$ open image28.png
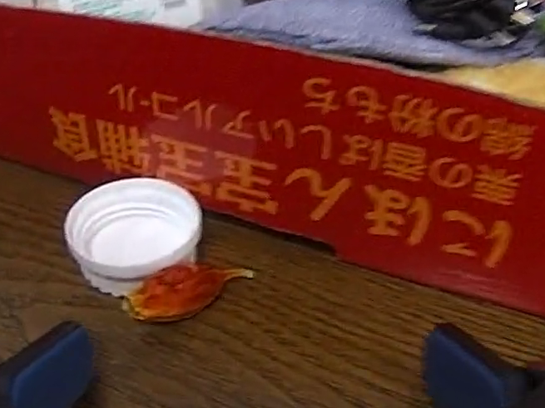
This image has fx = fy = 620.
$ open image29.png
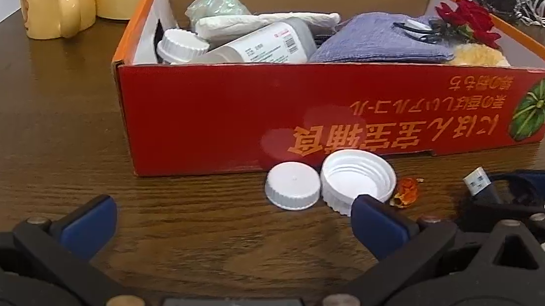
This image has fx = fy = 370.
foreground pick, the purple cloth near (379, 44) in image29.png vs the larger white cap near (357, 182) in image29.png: The larger white cap.
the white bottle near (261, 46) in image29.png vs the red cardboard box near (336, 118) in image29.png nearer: The red cardboard box.
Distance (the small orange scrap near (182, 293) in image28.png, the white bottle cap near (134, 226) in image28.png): 1 in.
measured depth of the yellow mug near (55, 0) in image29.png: 14 in.
